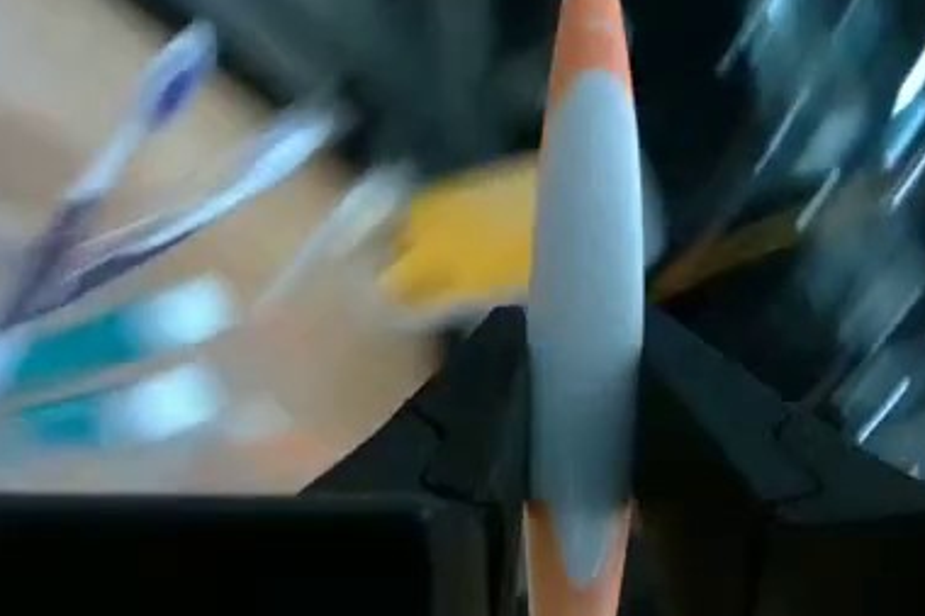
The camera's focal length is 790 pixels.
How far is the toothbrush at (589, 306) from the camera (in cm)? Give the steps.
Actual size ≈ 1.3 cm
Opposite edges: (529, 306), (641, 306)
Size in the image = 641 − 529 = 112 px
Depth = focal length × actual size / size in the image = 790 × 1.3 / 112 = 9.2 cm
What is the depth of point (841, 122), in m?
3.33
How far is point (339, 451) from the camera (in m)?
0.55
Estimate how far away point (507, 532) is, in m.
0.07
